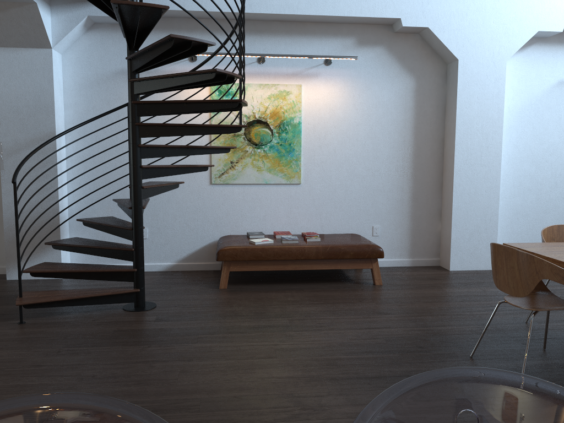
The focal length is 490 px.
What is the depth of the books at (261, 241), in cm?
538.1
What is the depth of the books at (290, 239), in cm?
546.4
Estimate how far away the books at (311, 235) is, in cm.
583.1
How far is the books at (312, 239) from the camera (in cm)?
554.9
